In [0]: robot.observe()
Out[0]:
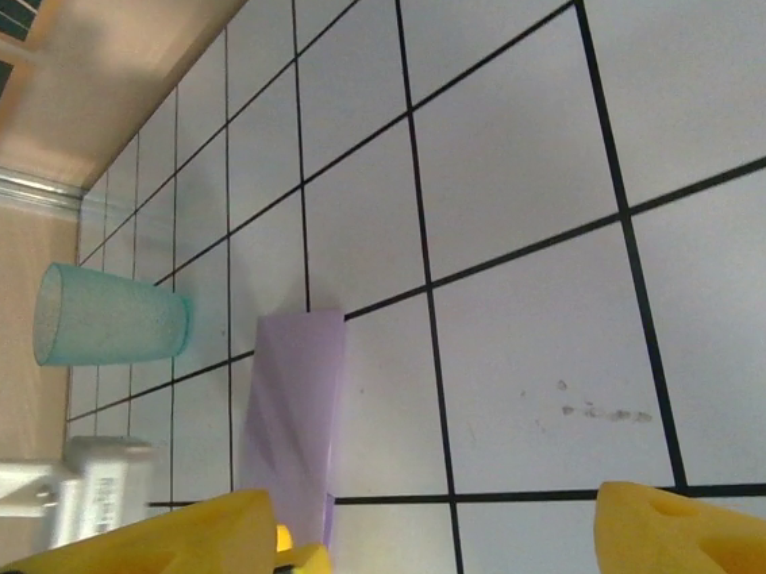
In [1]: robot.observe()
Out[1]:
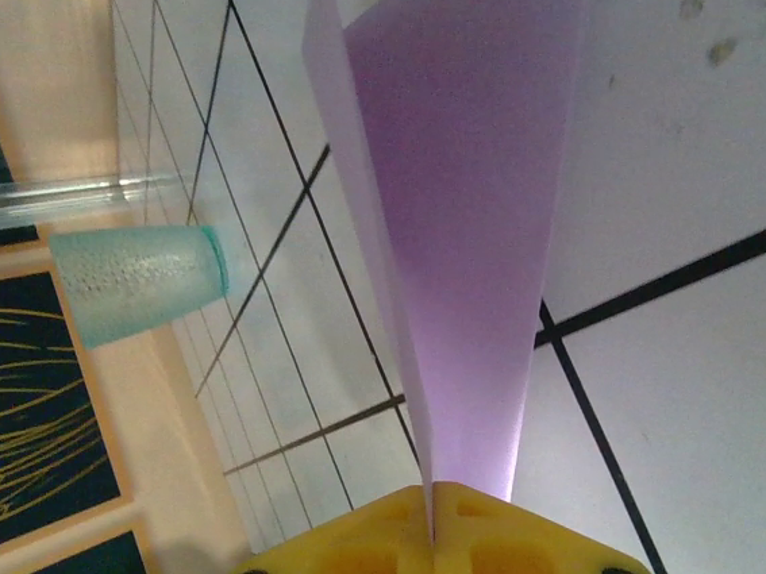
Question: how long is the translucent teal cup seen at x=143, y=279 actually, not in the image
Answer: At full length, the translucent teal cup seen at x=143, y=279 measures close to 9.8cm.

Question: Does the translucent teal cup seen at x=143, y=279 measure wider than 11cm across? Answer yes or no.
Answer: No

